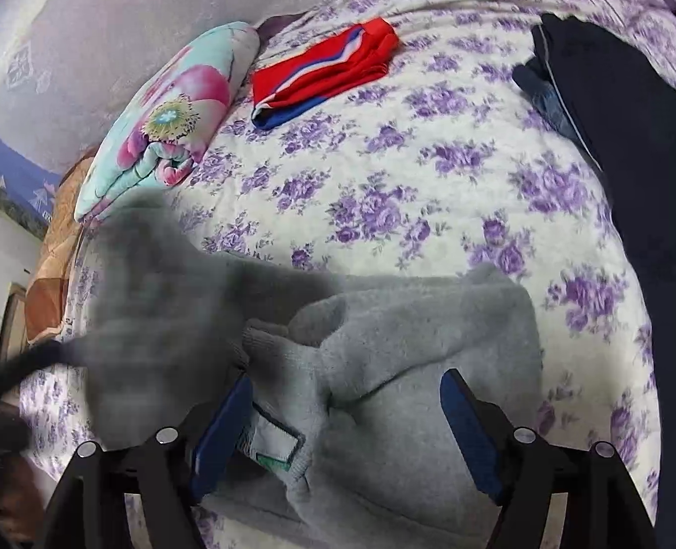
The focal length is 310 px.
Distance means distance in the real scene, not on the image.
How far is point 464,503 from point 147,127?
0.537 m

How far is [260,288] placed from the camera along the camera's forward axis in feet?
0.759

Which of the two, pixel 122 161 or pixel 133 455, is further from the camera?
pixel 122 161

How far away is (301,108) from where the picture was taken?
0.369m

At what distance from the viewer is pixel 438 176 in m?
0.235

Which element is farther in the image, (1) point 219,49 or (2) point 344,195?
(1) point 219,49

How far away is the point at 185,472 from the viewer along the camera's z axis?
59 millimetres

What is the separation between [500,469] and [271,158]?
0.367 metres

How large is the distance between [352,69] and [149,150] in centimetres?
31.3

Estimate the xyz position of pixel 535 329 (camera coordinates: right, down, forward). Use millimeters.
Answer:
(112, 30, 147)

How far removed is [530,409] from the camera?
133 mm

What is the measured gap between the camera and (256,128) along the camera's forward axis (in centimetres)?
39.9

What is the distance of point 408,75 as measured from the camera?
1.050ft

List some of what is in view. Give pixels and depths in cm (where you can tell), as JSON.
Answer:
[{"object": "folded floral quilt", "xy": [172, 116], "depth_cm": 35.9}, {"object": "folded red garment", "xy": [326, 73], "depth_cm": 35.8}, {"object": "grey pants", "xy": [420, 344], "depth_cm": 15.5}, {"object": "bed", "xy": [395, 195], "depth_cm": 24.5}, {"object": "white label", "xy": [274, 441], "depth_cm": 14.1}, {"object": "dark navy garment", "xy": [644, 180]}]

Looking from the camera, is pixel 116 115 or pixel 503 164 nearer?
pixel 503 164

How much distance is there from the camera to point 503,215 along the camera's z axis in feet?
0.648

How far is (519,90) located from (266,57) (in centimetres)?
50.8

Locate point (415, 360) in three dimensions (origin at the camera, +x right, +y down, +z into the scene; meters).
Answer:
(0.041, 0.046, 0.155)
